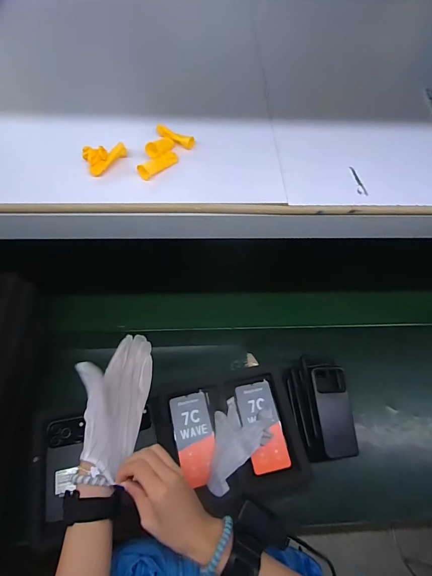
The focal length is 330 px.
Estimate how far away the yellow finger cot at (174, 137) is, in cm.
47.1
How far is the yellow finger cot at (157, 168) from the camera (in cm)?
44.0
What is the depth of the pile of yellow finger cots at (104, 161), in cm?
43.7
